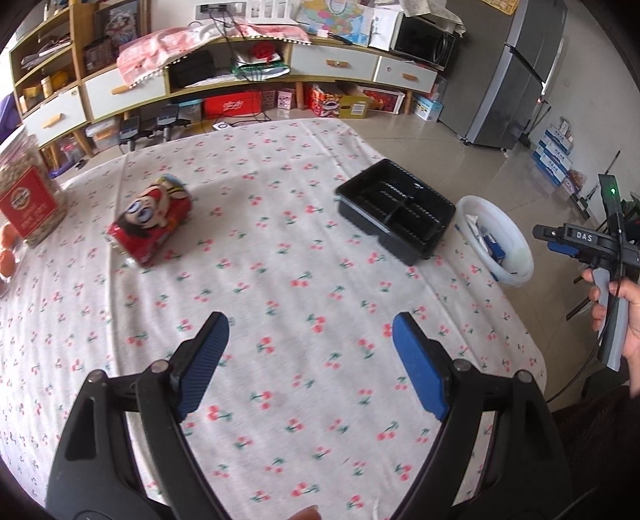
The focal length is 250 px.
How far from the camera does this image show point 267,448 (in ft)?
0.44

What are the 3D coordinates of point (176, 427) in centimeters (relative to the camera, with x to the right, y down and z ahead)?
(-3.5, 4.6, 4.5)

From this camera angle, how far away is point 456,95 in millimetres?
1200

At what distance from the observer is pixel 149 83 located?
0.67 meters

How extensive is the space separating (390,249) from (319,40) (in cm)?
113.8

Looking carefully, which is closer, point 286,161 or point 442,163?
point 286,161

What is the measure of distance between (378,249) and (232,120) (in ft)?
3.49

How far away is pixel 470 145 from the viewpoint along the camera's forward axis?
1.35m

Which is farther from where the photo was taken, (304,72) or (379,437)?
(304,72)

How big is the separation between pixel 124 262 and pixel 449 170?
129.1cm

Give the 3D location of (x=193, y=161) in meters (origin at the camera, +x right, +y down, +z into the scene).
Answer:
(-0.160, -0.124, 0.296)

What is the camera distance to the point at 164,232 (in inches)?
7.90

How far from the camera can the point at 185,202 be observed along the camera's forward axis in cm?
21.7

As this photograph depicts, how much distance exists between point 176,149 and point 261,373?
0.33 metres

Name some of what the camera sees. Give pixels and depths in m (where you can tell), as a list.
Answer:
- bin (520, 248): 0.343 m
- red label (24, 200)
- fridge (516, 76)
- cherry-print tablecloth (280, 280): 0.216 m
- black divided tray (396, 212): 0.253 m
- red snack can (150, 224): 0.184 m

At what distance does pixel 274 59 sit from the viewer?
0.86m

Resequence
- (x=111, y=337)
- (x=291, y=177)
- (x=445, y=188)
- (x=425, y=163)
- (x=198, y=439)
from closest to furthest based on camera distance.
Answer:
(x=198, y=439)
(x=111, y=337)
(x=291, y=177)
(x=445, y=188)
(x=425, y=163)

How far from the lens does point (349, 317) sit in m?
0.20
